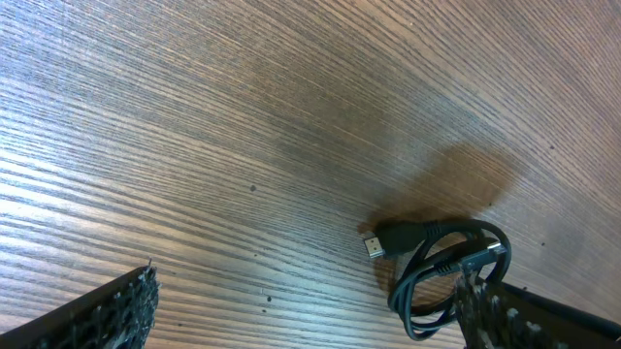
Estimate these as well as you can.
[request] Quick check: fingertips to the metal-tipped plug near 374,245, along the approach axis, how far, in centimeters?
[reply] 9.9 centimeters from the fingertips.
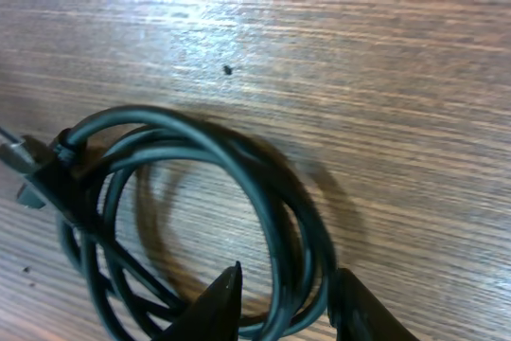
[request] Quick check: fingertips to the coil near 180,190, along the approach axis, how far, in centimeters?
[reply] 3.5 centimeters from the fingertips.
